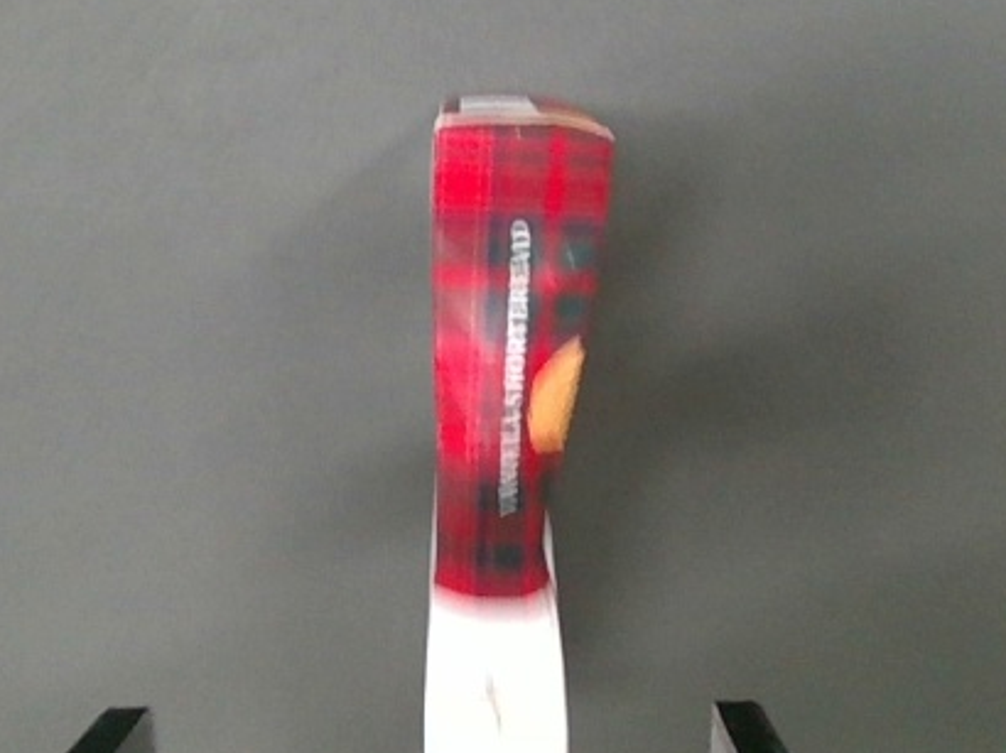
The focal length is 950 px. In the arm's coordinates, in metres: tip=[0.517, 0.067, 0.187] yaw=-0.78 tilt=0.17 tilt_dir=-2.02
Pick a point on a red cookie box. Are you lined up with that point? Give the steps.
Red cookie box: at (509, 467)
Going straight down, the gripper lands at: (429, 483)
Gap right in the image ≈ 0.021 m
Gap up in the image ≈ 0.009 m
Image right, in the arm's axes = (cos(yaw), sin(yaw)) = (cos(-0.78), sin(-0.78)) = (0.711, -0.703)
Image up, in the arm's axes = (-sin(yaw), cos(yaw)) = (0.703, 0.711)
Move = gap right * image right + gap up * image up = 0.021 * (0.711, -0.703) + 0.009 * (0.703, 0.711) = (0.021, -0.008) m
Target = tip + move = (0.517, 0.067) + (0.021, -0.008) = (0.538, 0.059) m
Distance to move = sqrt(0.021^2 + (-0.008)^2) = 0.022 m
Lined up (within 0.02 m)? 0.022 >= 0.02, so no
